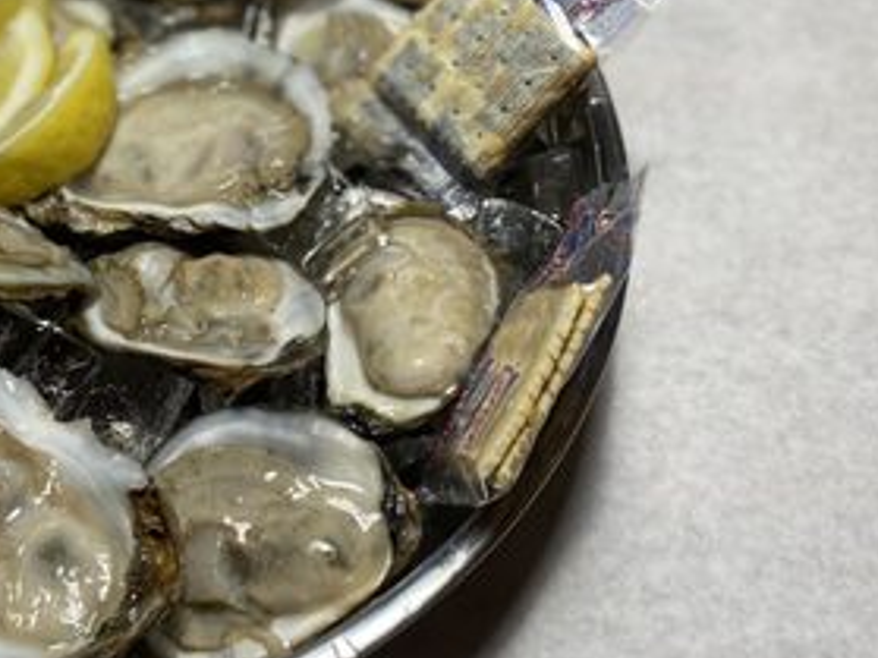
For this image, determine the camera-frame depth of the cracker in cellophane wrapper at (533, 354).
49.8 centimeters

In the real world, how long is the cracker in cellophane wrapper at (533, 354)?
9.4 centimeters

